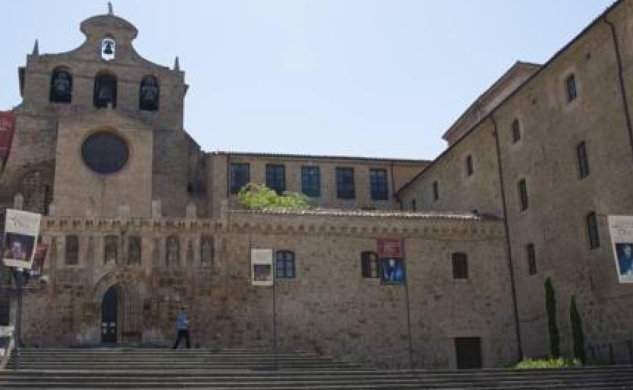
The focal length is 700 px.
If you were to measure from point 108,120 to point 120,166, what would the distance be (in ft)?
8.32

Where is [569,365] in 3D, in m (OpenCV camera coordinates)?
(8.49, 5.73, 23.41)

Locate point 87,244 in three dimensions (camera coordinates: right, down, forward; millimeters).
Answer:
(-9424, 2042, 28871)

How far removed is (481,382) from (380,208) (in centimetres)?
2410

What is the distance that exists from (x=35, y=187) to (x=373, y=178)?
63.4 feet

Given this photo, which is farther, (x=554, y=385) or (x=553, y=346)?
(x=553, y=346)

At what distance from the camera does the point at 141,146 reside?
37.5 m

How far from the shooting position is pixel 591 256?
2635 centimetres

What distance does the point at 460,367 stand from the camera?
31201mm

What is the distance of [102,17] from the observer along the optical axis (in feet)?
138

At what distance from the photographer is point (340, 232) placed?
31.7 meters

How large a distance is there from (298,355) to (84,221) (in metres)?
11.6

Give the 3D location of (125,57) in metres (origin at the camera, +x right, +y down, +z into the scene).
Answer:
(-11.29, -8.09, 41.73)

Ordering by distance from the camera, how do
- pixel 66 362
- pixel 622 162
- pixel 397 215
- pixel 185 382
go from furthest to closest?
pixel 397 215 > pixel 622 162 > pixel 66 362 > pixel 185 382

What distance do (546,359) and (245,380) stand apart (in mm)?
14940

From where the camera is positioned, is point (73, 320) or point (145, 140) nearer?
point (73, 320)

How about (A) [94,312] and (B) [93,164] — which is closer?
(A) [94,312]

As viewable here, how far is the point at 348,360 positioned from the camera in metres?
29.8

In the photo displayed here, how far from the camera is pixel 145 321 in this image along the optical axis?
28.3 m

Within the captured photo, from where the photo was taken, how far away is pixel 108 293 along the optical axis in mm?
29399

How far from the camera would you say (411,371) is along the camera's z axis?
19.2 metres

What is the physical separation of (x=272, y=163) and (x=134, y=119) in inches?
324

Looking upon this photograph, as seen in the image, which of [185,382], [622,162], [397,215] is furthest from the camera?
[397,215]
